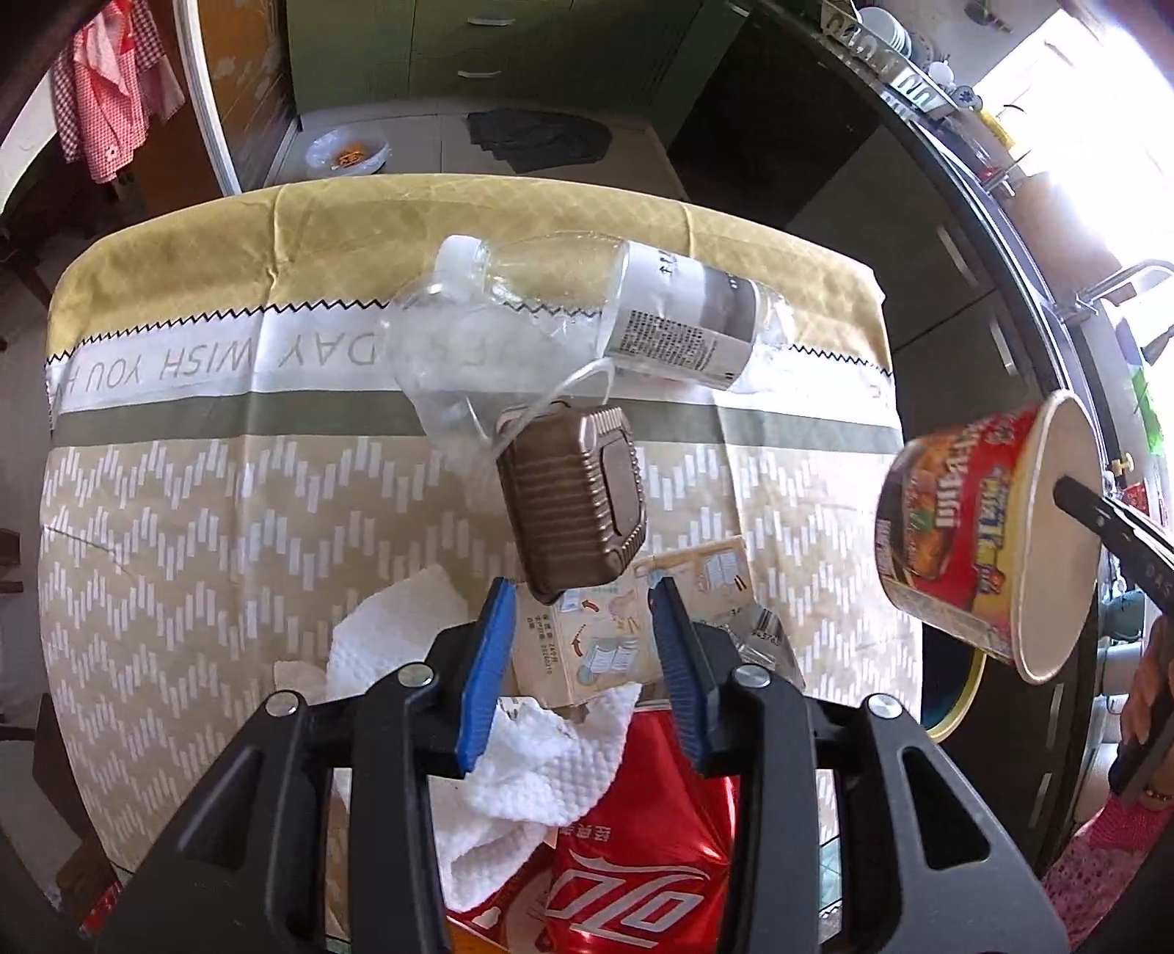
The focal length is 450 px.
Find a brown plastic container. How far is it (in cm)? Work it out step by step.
Pixel: (580, 498)
Opposite edges: (554, 413), (599, 584)
Span in pixels = sqrt((599 - 554)^2 + (584 - 413)^2) = 177 px
Real span: about 5.7 cm
Distance from the camera = focal length * real span / span in pixels = 450 * 5.7 / 177 = 14.5 cm
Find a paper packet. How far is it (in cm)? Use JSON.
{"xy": [588, 639], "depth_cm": 18.0}
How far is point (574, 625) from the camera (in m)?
0.180
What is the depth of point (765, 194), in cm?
89.6
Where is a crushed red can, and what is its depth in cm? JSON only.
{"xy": [645, 843], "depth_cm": 11.5}
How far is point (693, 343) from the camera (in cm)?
19.4
